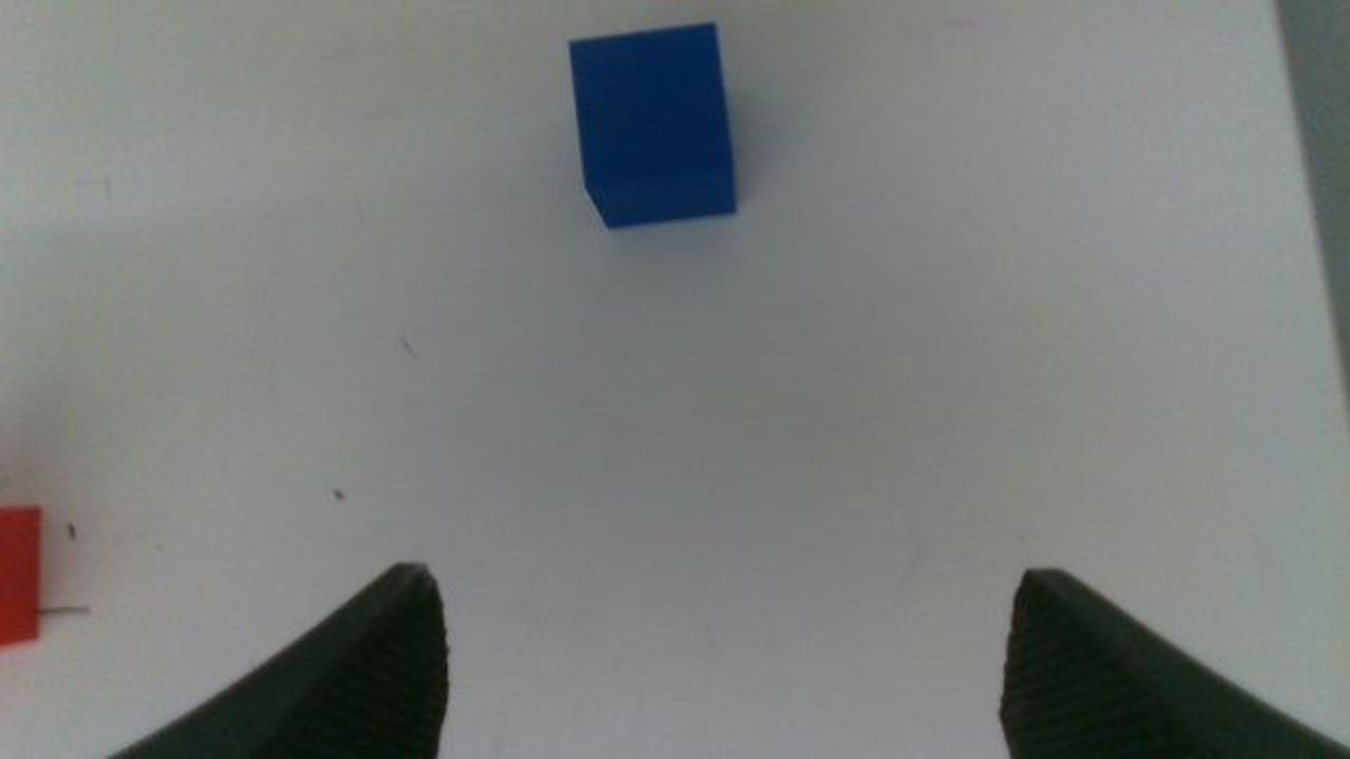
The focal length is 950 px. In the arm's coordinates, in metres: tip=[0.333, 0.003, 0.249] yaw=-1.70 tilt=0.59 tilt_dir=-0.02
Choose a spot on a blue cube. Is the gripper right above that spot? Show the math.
Blue cube: at (659, 169)
Going straight down, the gripper lands at: (737, 623)
Offset right in the image ≈ -0.023 m
Offset up in the image ≈ 0.143 m
Image right, in the arm's axes = (cos(yaw), sin(yaw)) = (cos(-1.70), sin(-1.70)) = (-0.129, -0.992)
Image up, in the arm's axes = (-sin(yaw), cos(yaw)) = (0.992, -0.129)
Move = offset right · image right + offset up · image up = -0.023 · (-0.129, -0.992) + 0.143 · (0.992, -0.129) = (0.145, 0.004) m
New position = tip + move = (0.333, 0.003) + (0.145, 0.004) = (0.478, 0.007) m
Distance to move = √(0.145² + 0.004²) = 0.145 m
Lined up (within 0.02 m)? 0.145 ≥ 0.02, so no
